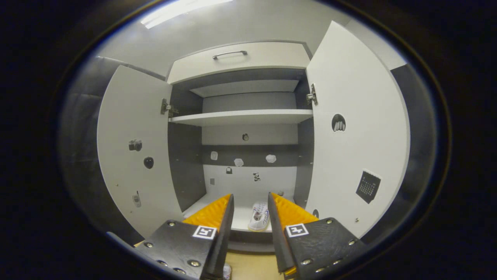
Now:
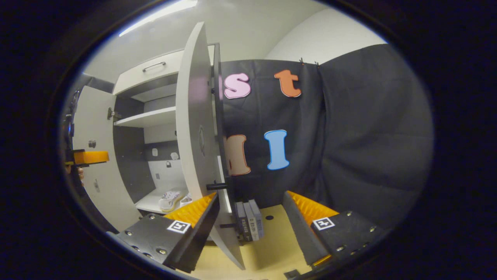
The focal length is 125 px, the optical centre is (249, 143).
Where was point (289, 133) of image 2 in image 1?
hidden
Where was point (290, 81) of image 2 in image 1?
hidden
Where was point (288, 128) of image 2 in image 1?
hidden
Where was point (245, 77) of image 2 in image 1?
hidden
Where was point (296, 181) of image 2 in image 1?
hidden
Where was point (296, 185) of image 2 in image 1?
hidden
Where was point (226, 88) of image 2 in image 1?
hidden
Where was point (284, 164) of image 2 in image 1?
hidden
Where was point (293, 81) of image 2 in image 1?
hidden
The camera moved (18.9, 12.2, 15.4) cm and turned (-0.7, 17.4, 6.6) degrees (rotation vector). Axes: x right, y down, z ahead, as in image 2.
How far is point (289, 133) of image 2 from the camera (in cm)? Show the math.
Match in image 1: hidden, so can't triangulate
Estimated depth ≈ 73.4 cm
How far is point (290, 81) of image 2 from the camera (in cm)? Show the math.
Match in image 1: hidden, so can't triangulate
Estimated depth ≈ 74.4 cm
